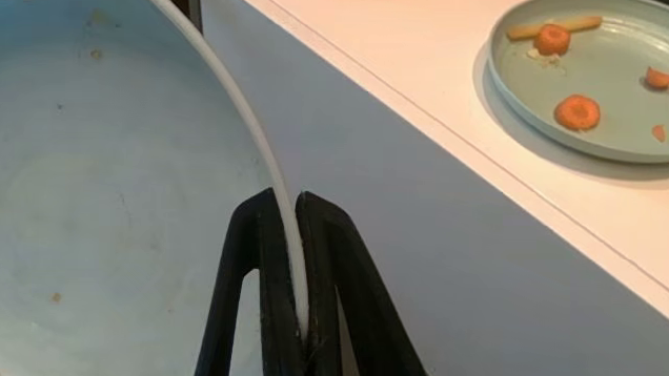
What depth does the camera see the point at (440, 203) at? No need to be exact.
Roughly 57 centimeters from the viewpoint.
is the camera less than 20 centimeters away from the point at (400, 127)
no
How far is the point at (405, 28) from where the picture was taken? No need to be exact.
63 centimeters.
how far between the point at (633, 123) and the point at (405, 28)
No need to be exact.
Estimated: 20 centimeters.
